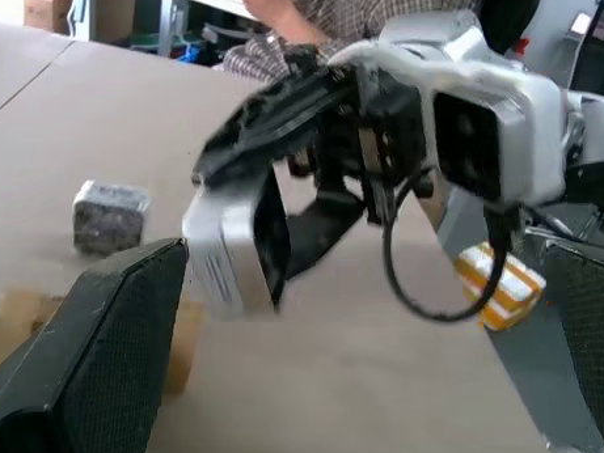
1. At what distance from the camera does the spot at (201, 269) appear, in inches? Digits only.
6.2
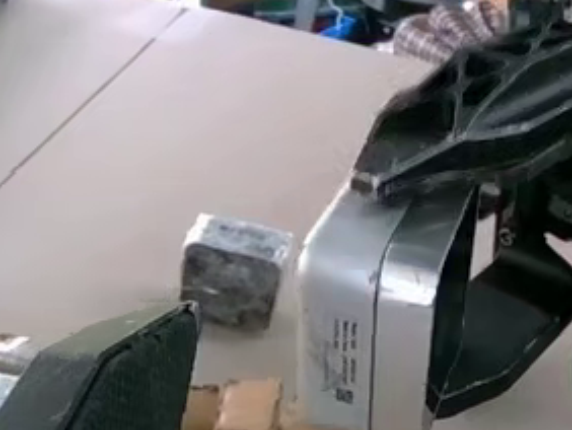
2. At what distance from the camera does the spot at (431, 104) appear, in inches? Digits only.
5.3
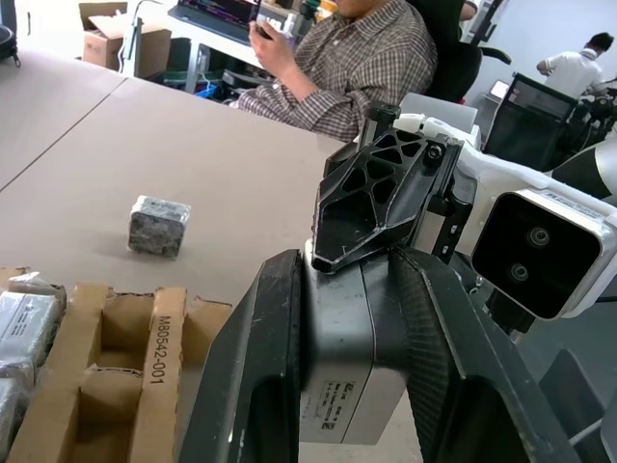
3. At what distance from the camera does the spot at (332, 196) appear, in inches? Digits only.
3.8
